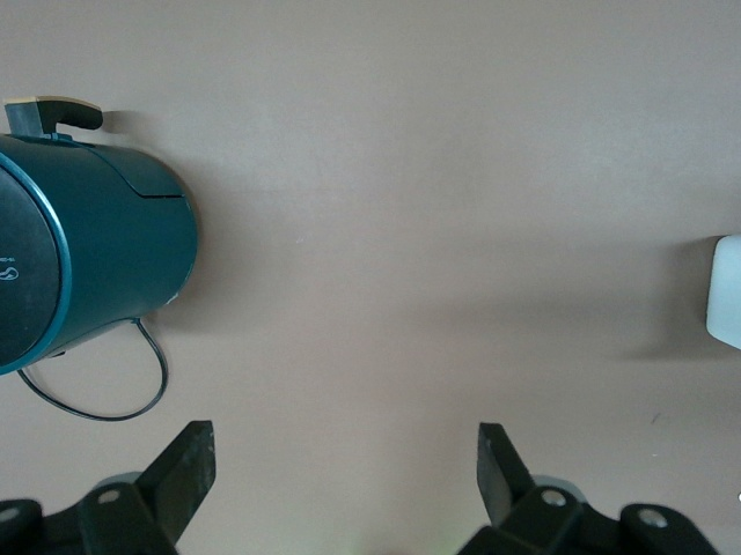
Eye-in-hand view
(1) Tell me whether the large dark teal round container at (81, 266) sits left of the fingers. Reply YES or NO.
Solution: YES
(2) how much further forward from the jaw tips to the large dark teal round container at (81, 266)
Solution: Roughly 21cm.
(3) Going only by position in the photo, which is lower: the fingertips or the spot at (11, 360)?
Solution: The fingertips.
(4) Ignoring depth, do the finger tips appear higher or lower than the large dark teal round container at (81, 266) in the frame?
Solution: Lower.
